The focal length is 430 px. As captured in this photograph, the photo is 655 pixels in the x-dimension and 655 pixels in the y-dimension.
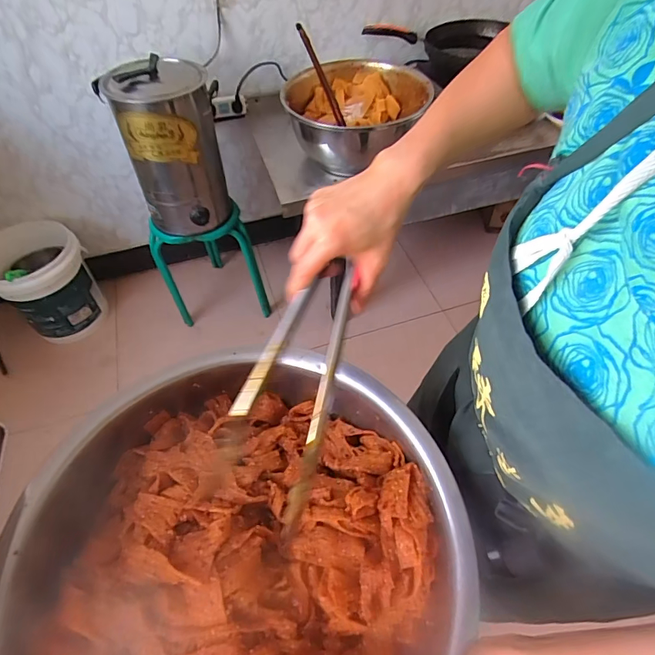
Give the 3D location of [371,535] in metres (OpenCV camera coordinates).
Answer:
(0.044, 0.205, 0.432)

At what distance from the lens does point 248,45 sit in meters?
1.24

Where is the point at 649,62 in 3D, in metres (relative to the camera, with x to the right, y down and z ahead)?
(0.148, -0.122, 0.191)

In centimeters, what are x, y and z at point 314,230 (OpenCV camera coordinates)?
(-1.1, -8.1, 35.7)

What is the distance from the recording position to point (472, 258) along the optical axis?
5.730 ft

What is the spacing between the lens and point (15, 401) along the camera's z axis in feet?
4.43

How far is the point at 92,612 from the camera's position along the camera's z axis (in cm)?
38.7

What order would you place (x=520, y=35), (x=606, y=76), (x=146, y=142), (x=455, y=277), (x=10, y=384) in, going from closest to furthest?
1. (x=606, y=76)
2. (x=520, y=35)
3. (x=146, y=142)
4. (x=10, y=384)
5. (x=455, y=277)

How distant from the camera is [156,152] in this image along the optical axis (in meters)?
1.06

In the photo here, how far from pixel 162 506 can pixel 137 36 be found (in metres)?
1.26

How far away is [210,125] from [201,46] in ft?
1.10

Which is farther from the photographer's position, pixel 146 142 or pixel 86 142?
pixel 86 142

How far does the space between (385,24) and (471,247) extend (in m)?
0.88

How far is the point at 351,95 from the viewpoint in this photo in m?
1.16

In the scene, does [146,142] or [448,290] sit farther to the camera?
[448,290]

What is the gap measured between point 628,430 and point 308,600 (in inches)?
13.01

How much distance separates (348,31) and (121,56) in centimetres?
65.9

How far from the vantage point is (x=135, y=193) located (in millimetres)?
1485

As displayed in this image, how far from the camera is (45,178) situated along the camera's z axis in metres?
1.40

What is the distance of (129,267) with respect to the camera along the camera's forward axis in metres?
1.74

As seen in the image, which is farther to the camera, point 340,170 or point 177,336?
point 177,336

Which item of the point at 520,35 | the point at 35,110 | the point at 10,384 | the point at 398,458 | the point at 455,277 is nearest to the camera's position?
the point at 520,35

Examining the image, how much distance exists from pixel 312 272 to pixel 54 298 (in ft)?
4.54
